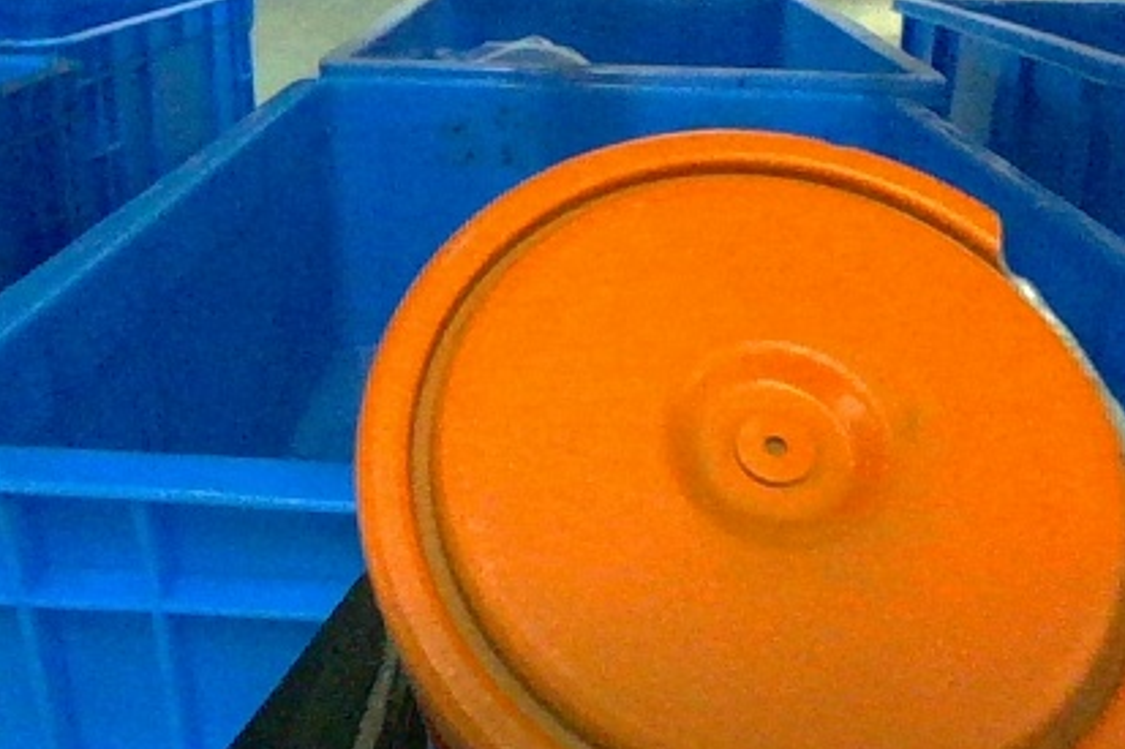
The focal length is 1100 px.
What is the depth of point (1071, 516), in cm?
6.2
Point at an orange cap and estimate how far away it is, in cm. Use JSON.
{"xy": [755, 507], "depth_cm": 6.1}
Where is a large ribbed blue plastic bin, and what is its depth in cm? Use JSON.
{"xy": [102, 486], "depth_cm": 19.2}
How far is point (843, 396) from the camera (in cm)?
6.3
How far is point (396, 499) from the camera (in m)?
0.062
